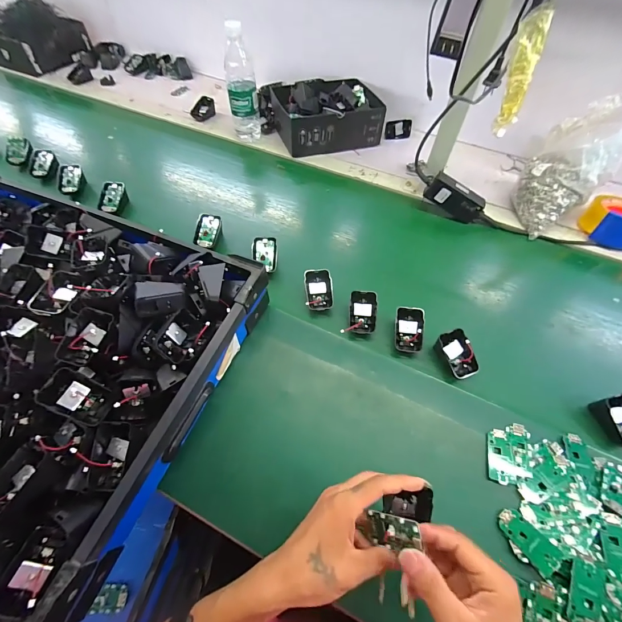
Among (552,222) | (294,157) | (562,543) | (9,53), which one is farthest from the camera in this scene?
(9,53)

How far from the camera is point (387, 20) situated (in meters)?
0.868

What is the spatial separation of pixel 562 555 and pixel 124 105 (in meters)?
1.317

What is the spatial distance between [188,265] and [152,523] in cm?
38.6

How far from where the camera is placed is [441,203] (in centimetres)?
65.6

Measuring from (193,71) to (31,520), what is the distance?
123.2 cm

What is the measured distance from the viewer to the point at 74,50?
1055 millimetres

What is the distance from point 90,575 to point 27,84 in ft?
4.573

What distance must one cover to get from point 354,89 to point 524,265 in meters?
0.610

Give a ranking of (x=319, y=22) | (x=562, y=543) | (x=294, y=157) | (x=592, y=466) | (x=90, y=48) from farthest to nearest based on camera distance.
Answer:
1. (x=90, y=48)
2. (x=319, y=22)
3. (x=294, y=157)
4. (x=592, y=466)
5. (x=562, y=543)

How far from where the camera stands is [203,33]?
3.081 feet

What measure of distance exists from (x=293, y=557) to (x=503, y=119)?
38.6 cm

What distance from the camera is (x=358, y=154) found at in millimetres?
797

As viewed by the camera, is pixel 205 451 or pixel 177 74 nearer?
pixel 205 451

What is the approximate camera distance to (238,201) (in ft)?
2.272

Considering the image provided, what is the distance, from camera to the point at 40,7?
0.971 metres

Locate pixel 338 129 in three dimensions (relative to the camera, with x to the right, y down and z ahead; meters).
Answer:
(0.064, -0.432, 0.751)

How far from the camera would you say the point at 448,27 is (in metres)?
0.476

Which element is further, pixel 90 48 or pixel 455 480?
pixel 90 48

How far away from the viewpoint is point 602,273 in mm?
686

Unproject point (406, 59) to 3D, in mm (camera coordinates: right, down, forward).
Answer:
(276, -724, 909)

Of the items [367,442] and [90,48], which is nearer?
[367,442]

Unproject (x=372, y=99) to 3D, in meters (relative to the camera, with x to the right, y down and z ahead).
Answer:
(0.162, -0.552, 0.825)
